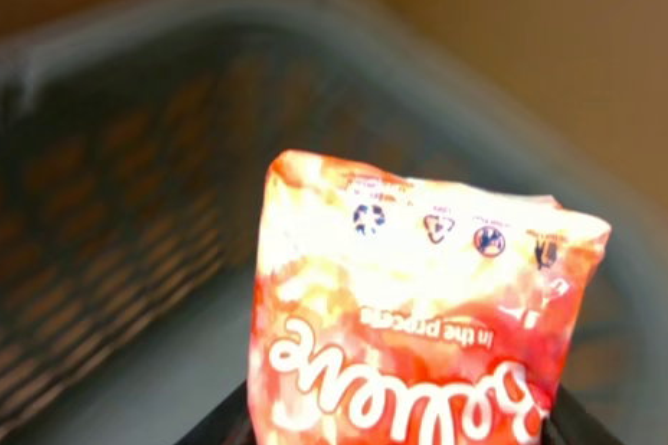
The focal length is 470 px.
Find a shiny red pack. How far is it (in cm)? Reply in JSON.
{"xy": [425, 274], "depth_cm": 6.5}
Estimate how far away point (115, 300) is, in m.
0.317
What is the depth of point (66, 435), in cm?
31.7
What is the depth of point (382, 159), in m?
0.284
